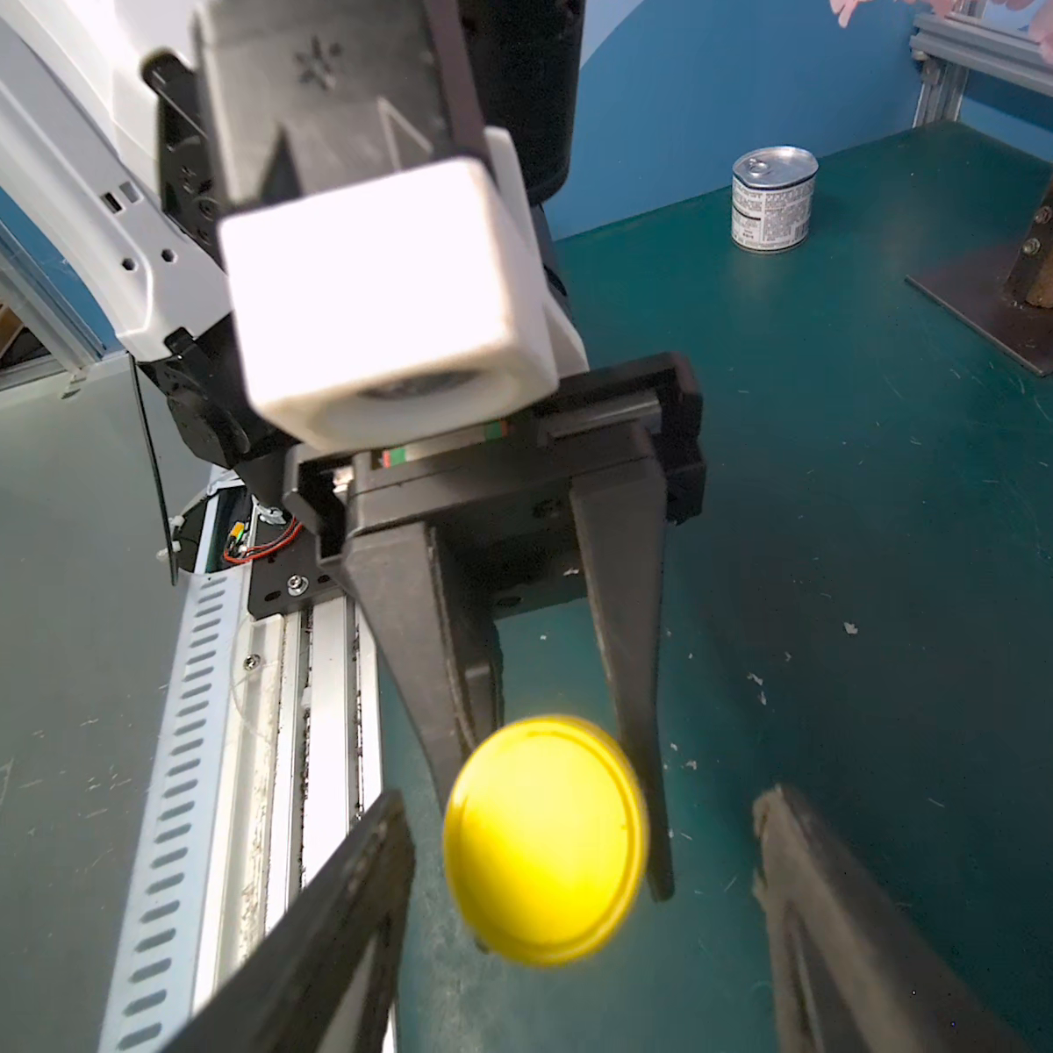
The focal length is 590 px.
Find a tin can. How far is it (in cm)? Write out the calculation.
Pixel: (774, 184)
Endpoints: (733, 197), (811, 200)
Span in pixels = √((811 − 733)² + (200 − 197)²) = 78 px
True span ≈ 7.1 cm
Distance = focal length × true span ÷ span in pixels = 590 × 7.1 ÷ 78 = 53.7 cm
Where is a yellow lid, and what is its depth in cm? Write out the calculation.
Pixel: (546, 820)
Endpoints: (443, 841), (647, 841)
Span in pixels = 647 − 443 = 204 px
True span ≈ 3.3 cm
Distance = focal length × true span ÷ span in pixels = 590 × 3.3 ÷ 204 = 9.5 cm
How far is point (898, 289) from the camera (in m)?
0.52
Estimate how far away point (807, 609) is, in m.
0.34
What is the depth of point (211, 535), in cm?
44.9
